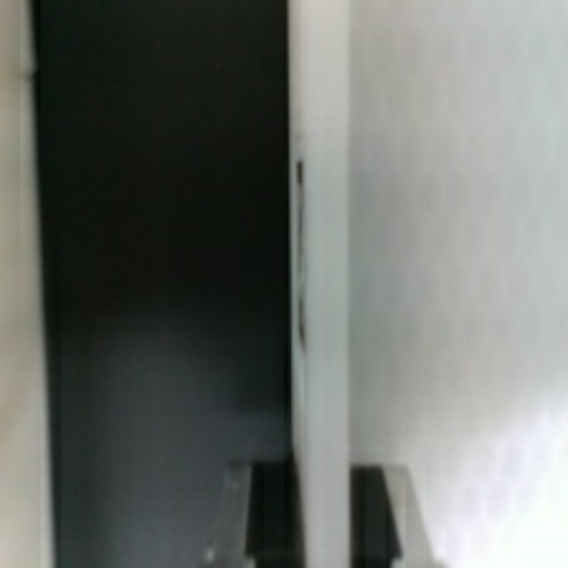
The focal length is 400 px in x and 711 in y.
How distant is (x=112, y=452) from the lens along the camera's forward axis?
0.358 ft

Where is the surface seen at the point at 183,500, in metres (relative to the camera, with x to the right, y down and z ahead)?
(-0.029, 0.034, 0.110)

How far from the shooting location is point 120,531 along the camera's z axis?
11.1 cm

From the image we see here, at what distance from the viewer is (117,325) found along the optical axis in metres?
0.11

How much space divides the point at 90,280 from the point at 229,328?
3.7cm

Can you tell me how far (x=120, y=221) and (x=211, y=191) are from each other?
0.02 m

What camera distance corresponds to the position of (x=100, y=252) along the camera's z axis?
0.10 meters

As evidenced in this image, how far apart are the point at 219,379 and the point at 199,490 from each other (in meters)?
0.02

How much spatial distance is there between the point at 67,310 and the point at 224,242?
0.140 ft

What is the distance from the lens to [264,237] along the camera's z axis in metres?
0.11

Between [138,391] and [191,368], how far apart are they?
1.5 cm

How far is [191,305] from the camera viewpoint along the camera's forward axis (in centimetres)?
10.6

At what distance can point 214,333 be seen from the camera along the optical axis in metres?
0.11

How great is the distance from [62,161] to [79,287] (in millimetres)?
19

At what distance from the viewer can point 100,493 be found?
0.11 metres

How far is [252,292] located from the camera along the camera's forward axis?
0.350 ft

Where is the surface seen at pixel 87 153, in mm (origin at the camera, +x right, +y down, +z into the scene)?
(-51, -18, 103)

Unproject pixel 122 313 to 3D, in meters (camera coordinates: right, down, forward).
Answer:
(-0.044, 0.005, 0.106)
